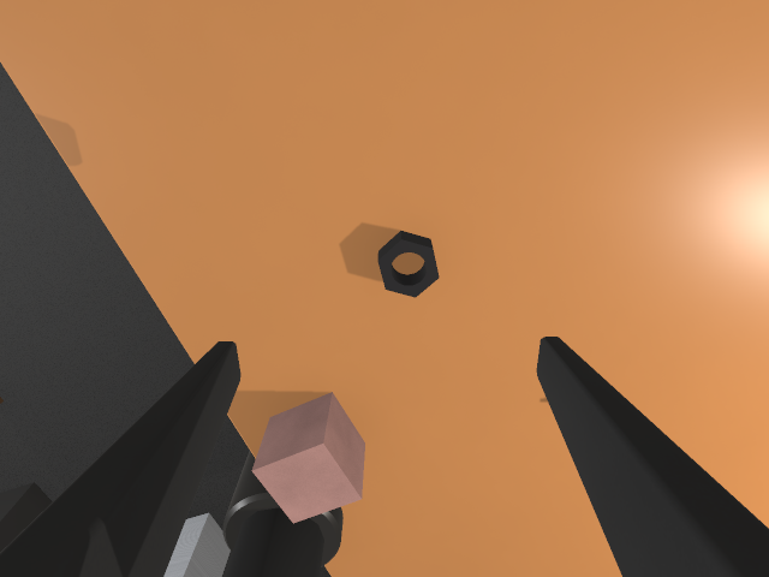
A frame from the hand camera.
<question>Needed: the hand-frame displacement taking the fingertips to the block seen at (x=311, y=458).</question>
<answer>Left: 0.045 metres; down: 0.125 metres; forward: 0.087 metres</answer>
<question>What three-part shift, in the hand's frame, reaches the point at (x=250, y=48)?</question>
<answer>Left: 0.069 metres; up: 0.099 metres; forward: 0.135 metres</answer>
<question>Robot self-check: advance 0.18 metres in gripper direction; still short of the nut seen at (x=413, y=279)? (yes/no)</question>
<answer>No</answer>
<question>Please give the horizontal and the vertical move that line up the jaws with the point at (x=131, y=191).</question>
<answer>Left: 0.146 metres; up: 0.026 metres</answer>
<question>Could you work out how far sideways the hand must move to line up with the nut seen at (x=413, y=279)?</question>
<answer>Right: 0.016 metres</answer>
